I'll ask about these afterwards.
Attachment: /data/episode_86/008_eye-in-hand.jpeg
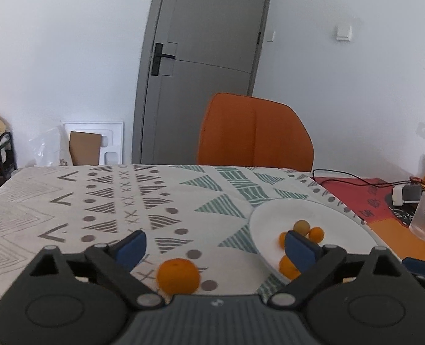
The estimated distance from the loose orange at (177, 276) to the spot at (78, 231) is 15.2 cm.
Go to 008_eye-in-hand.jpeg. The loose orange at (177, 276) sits 19.4 cm from the camera.
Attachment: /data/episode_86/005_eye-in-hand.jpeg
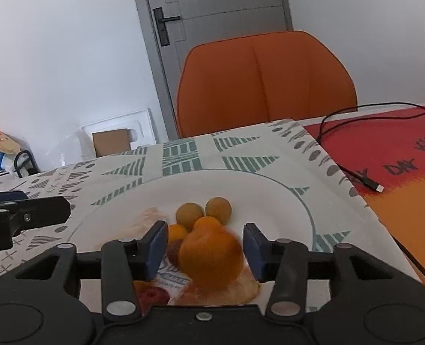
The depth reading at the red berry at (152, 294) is 17.8 cm.
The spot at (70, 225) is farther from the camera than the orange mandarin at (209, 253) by 17.9 cm.
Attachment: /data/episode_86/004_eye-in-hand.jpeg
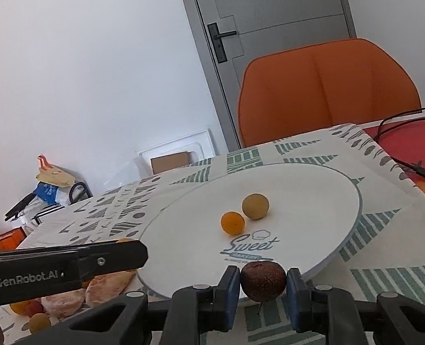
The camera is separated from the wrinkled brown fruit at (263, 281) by 12.1 cm.
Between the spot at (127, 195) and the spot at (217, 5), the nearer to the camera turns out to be the spot at (127, 195).
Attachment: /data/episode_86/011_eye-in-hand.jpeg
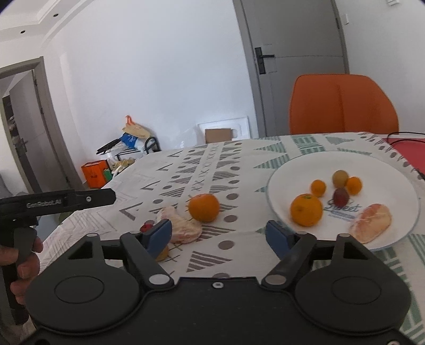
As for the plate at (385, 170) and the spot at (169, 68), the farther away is the spot at (169, 68).
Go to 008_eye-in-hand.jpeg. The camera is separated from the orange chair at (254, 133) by 82.3 cm.
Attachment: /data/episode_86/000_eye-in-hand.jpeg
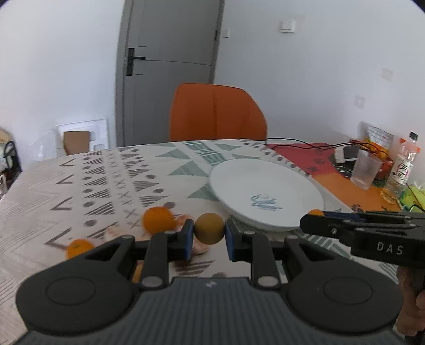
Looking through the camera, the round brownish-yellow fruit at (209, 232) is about 13.5 cm away.
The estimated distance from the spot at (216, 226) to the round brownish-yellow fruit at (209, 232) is 0.7 cm.
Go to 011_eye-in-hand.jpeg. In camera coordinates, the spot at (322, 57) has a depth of 123.1 cm.
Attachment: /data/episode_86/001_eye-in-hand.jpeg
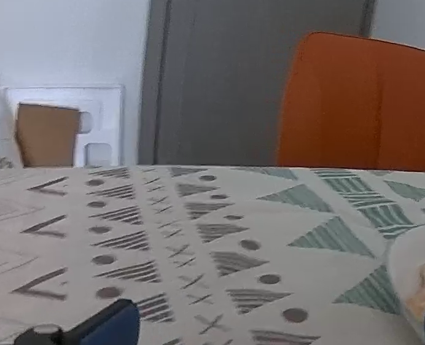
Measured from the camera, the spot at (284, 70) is 172.1 cm away.
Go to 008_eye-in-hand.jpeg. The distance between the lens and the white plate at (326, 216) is 33.7 cm.
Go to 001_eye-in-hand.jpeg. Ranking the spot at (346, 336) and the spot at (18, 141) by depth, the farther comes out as the spot at (18, 141).
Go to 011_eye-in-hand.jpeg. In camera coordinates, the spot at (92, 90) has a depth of 175.1 cm.
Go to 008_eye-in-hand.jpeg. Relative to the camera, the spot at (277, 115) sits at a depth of 83.5 cm.
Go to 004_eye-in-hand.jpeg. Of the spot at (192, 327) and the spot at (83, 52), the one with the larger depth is the spot at (83, 52).
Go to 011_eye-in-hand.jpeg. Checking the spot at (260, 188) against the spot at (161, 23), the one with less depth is the spot at (260, 188).
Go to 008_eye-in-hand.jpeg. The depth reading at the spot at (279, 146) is 83.8 cm.
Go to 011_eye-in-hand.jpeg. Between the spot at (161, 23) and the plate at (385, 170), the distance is 190.4 cm.
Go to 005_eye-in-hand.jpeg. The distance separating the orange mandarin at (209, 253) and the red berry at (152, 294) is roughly 7.8 cm.
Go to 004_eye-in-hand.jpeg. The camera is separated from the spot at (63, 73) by 169.6 cm.
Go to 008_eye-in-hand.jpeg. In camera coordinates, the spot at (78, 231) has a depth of 25.0 cm.
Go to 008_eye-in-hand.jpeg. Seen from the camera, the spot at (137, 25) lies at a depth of 124.5 cm.
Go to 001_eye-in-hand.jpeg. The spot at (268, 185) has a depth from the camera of 50.3 cm.
